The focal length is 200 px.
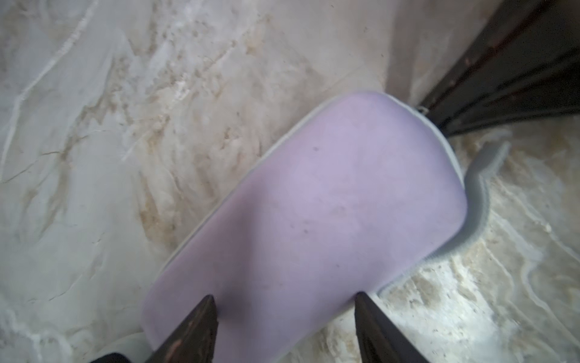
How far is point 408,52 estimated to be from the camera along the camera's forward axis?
0.123 metres

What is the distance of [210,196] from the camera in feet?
0.507

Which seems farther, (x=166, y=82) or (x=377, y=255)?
(x=166, y=82)

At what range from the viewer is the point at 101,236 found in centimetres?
18.2

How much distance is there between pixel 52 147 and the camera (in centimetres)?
20.5

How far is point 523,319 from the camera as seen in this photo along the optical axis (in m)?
0.103

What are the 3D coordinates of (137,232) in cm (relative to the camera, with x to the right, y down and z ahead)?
(-12.6, 3.4, 17.1)

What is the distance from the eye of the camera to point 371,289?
0.086 metres

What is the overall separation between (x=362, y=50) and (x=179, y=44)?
0.480 ft

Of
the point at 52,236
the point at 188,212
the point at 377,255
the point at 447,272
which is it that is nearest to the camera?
the point at 377,255

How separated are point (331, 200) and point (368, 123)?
1.35 inches

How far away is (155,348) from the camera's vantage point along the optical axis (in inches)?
4.05

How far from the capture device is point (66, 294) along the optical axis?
0.624 feet

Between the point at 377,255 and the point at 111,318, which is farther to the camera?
the point at 111,318

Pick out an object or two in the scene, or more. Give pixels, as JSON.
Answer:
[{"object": "grey strap", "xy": [480, 188]}]

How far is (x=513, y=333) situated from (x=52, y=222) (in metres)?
0.364

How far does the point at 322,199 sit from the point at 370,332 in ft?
0.166

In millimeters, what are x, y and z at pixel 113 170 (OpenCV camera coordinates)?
(-154, -15, 182)
